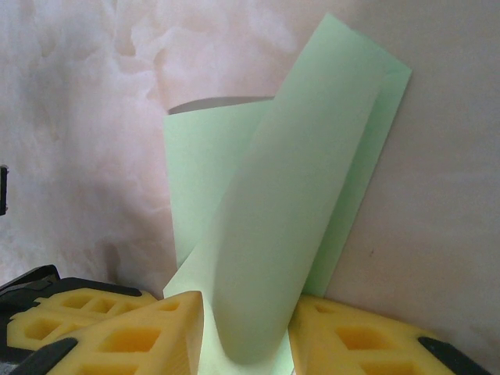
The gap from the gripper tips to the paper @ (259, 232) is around 3 centimeters.
